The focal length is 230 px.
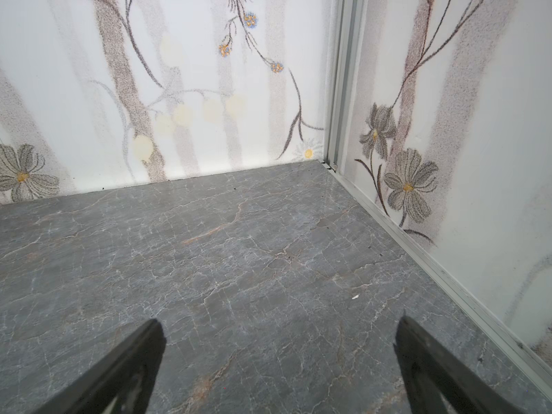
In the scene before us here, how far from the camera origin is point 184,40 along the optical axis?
1.267ft

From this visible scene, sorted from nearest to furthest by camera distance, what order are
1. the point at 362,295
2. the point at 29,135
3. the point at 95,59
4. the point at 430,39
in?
the point at 362,295 < the point at 430,39 < the point at 95,59 < the point at 29,135

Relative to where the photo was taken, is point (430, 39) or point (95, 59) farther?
point (95, 59)

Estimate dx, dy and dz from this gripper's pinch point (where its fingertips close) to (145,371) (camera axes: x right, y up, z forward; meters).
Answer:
(-0.049, -0.009, -0.009)

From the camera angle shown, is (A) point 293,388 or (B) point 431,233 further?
(B) point 431,233

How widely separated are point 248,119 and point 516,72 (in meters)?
0.39

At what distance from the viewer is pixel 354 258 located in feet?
0.95

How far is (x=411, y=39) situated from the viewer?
1.041 ft

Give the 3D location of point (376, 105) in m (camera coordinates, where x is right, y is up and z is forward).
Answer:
(0.177, 0.166, 0.405)

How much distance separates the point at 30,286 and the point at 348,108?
551 millimetres

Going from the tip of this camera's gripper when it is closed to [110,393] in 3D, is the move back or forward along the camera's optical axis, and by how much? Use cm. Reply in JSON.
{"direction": "back", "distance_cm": 2.6}

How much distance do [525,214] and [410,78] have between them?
21.2 centimetres

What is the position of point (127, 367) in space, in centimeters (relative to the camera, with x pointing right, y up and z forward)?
(-4.9, -5.0, 7.8)

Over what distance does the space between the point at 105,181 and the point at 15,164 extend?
13.2 cm

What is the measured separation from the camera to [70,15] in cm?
33.4

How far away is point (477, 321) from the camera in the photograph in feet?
0.75

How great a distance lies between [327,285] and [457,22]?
31.4 cm

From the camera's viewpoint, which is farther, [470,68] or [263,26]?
[263,26]

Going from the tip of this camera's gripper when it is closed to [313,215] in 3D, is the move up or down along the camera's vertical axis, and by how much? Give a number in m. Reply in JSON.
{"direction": "up", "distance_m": 0.037}

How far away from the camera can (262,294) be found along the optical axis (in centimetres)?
25.1

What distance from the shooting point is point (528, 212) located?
233mm

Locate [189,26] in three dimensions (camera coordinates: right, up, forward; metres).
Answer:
(-0.143, 0.281, 0.380)

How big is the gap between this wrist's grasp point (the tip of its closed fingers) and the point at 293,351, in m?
0.13

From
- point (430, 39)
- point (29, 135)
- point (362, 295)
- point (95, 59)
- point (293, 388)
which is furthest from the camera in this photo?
point (29, 135)

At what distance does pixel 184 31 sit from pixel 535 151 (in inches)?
19.11

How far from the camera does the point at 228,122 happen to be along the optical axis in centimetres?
47.1

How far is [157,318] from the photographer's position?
0.23 m
